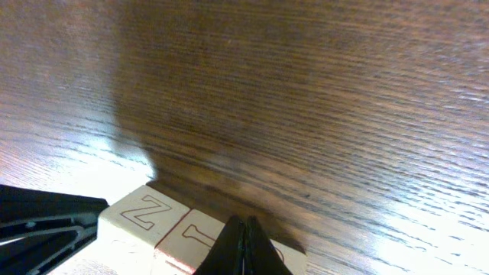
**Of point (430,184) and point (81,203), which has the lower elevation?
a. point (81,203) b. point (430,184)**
b

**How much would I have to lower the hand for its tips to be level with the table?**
0.021 m

